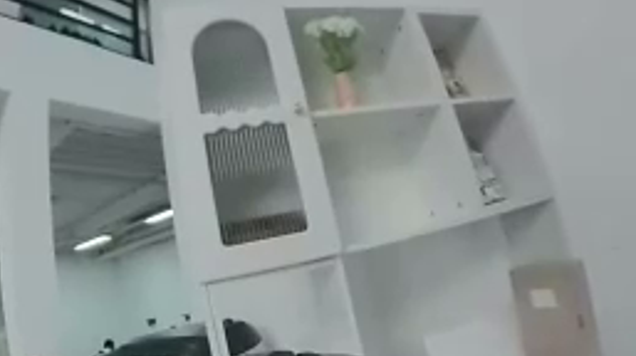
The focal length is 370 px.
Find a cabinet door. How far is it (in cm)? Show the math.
Position in the image: (256, 184)
Opposite edges: (166, 150), (309, 123)
Size in pixels = √((309 - 166)² + (150 - 123)²) = 146 px
True size ≈ 31.8 cm
Depth = focal length · true size / size in pixels = 370 · 31.8 / 146 = 80.6 cm
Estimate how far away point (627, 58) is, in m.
0.89
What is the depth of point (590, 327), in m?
0.78
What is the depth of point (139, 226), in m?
5.07
